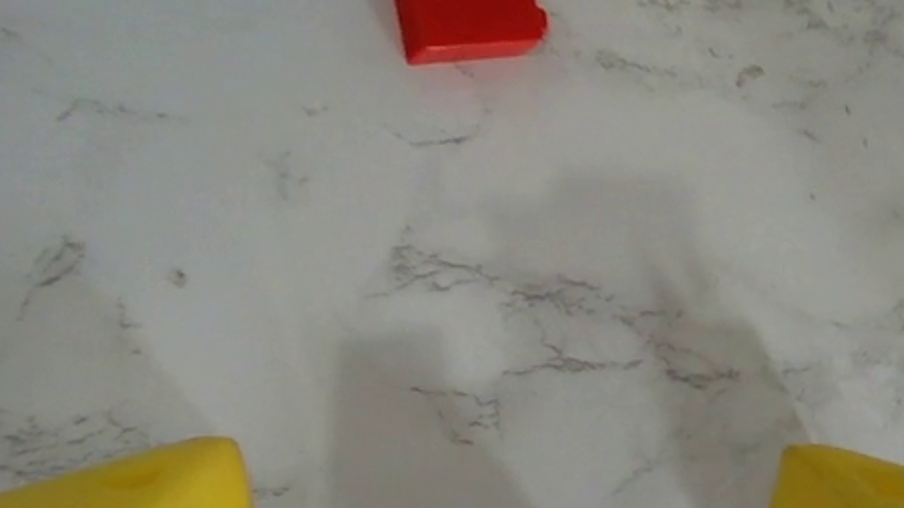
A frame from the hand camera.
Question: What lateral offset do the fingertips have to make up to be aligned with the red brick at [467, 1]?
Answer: Roughly 1.4 centimetres left.

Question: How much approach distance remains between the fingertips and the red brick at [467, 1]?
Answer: Around 15.8 centimetres to go.

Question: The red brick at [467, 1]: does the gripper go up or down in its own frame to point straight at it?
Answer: Move the gripper up.

